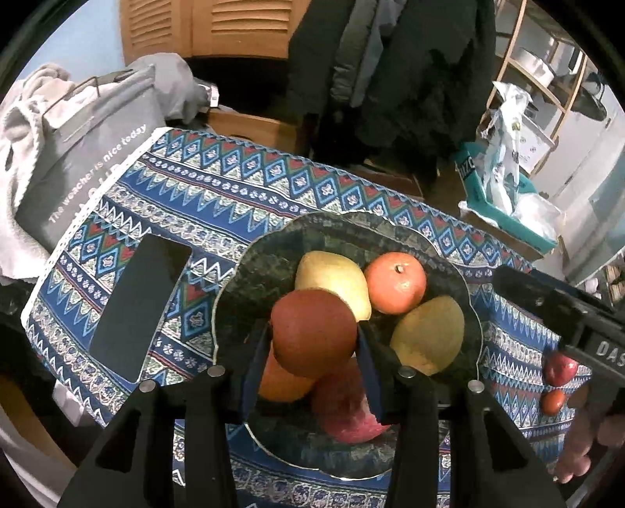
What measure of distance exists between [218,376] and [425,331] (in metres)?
0.165

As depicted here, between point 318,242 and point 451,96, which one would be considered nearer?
point 318,242

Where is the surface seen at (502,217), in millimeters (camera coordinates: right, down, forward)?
(428, -104, 404)

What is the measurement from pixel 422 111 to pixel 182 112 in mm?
615

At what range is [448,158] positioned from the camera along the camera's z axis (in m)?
0.538

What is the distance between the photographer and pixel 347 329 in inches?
3.97

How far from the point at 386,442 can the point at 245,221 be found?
28.3 cm

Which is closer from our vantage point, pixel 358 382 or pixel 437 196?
pixel 358 382

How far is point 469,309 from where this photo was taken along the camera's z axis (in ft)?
0.660

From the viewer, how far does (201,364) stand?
0.193 meters

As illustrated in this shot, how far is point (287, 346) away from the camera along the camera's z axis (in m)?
0.096

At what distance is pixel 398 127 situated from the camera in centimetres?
43.7

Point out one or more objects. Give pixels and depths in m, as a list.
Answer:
- black phone (141,309): 0.194 m
- red apple (346,410): 0.139 m
- tangerine (395,282): 0.207 m
- yellow pear (332,279): 0.194 m
- dark orange fruit (315,332): 0.096 m
- dark bowl (242,281): 0.210 m

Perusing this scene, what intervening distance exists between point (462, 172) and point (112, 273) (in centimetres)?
70.3

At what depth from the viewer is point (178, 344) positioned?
19.7 centimetres

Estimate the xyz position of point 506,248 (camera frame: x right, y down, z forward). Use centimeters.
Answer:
(31.6, -2.5, 29.2)

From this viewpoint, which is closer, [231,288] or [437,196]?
[231,288]

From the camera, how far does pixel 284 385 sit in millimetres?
152
